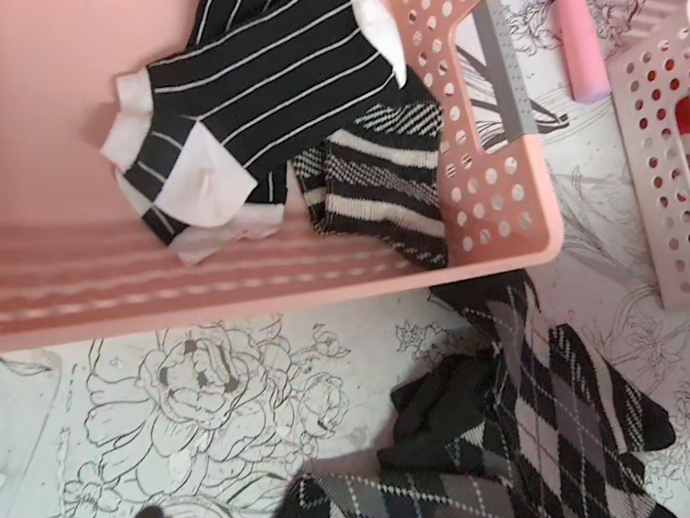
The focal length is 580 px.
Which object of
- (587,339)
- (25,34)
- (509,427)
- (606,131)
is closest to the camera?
(25,34)

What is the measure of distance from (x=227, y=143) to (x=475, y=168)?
14.6 centimetres

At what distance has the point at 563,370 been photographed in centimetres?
37.4

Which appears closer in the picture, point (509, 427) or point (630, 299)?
point (509, 427)

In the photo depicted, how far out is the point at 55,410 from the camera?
0.268 m

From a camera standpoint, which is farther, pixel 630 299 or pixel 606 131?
pixel 606 131

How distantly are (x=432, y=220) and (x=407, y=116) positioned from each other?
2.63 inches

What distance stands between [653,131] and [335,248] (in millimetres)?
272

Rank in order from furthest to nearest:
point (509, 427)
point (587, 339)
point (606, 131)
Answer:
point (606, 131), point (587, 339), point (509, 427)

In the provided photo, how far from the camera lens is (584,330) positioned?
41.6cm

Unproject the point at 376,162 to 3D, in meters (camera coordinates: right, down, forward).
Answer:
(0.017, -0.056, 0.351)

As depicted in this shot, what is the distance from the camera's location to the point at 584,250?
43.3cm

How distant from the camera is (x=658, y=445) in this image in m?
0.398

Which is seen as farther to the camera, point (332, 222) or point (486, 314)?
point (486, 314)

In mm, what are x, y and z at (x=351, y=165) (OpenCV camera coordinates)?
(2, -53, 342)

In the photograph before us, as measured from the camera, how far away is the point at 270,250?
0.324 m

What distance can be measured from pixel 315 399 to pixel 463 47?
265 mm

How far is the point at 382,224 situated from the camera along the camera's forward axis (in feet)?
1.103

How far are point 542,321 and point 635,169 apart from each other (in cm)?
16.2

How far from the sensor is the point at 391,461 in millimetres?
319

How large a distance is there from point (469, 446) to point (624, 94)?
1.002 ft

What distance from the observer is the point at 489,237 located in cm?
34.2

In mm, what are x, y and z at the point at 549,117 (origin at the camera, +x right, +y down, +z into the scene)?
(153, -103, 448)
